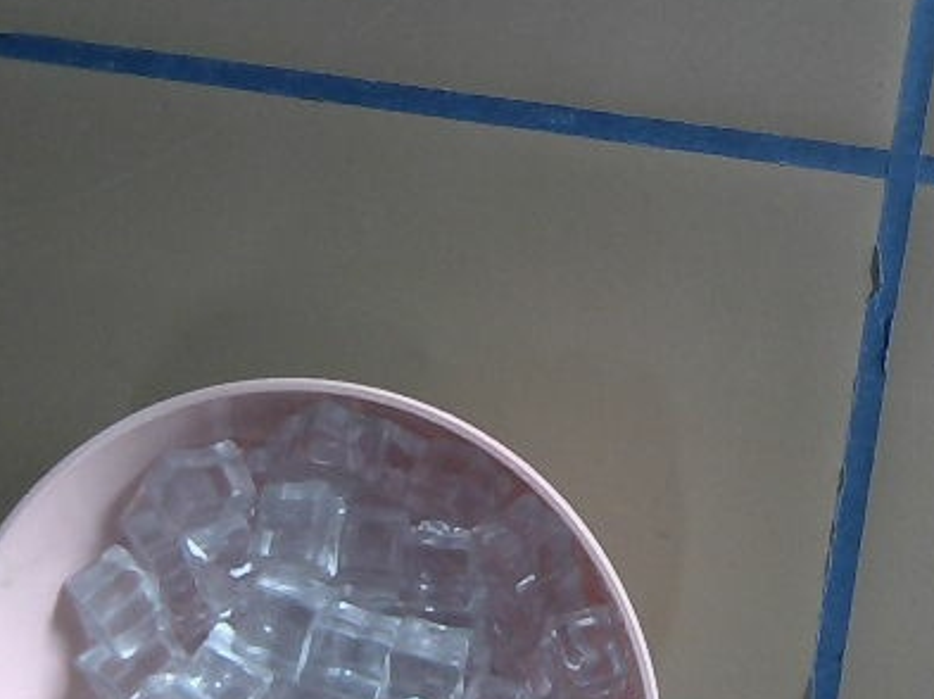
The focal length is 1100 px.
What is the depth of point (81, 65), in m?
0.407
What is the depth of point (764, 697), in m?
0.383
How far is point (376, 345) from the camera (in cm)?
39.6
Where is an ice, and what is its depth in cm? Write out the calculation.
Location: (350, 640)
Opposite edges: (340, 692), (359, 606)
Apparent size = √((359 - 340)² + (692 - 606)²) = 88 px
Physical size ≈ 2.5 cm
Distance = focal length · physical size / apparent size = 1100 · 2.5 / 88 = 31.2 cm
